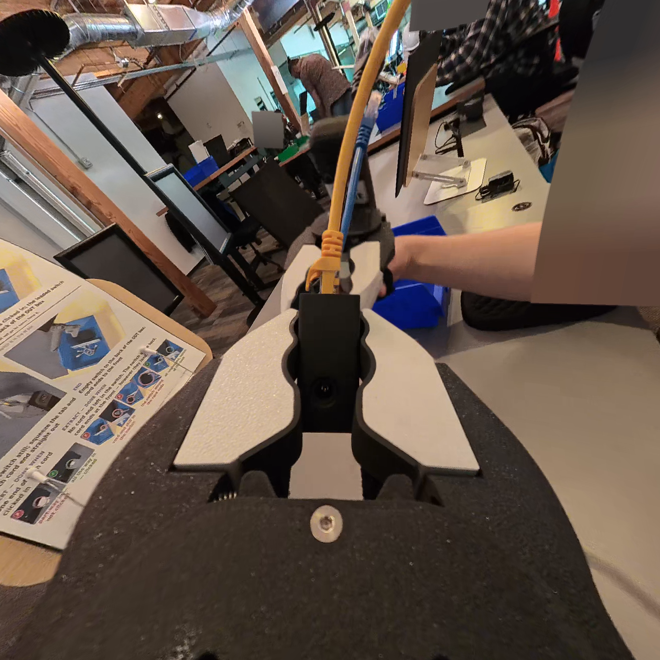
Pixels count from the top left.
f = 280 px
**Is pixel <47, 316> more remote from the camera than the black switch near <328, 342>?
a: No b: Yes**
b

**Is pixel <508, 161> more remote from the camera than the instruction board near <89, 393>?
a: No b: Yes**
b

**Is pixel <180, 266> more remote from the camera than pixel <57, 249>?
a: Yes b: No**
a

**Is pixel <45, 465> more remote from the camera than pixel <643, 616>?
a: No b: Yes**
b

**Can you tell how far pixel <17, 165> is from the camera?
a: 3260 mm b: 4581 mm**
a

